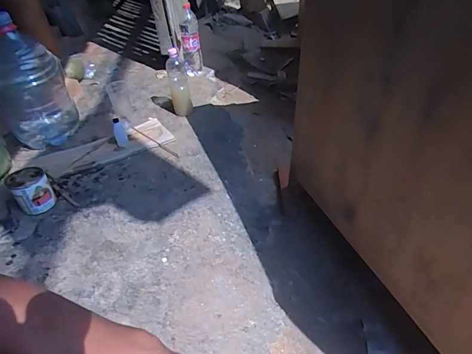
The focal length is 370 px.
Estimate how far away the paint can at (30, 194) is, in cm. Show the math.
Endpoints: (20, 169), (43, 213)
Physical size ≈ 15.2 cm
Size in the image = √((43 − 20)² + (213 − 169)²) = 50 px
Depth = focal length × physical size / size in the image = 370 × 15.2 / 50 = 112.5 cm
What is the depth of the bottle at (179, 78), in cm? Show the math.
Endpoints: (171, 47), (185, 116)
Physical size ≈ 28.0 cm
Size in the image = √((185 − 171)² + (116 − 47)²) = 70 px
Depth = focal length × physical size / size in the image = 370 × 28.0 / 70 = 148.0 cm
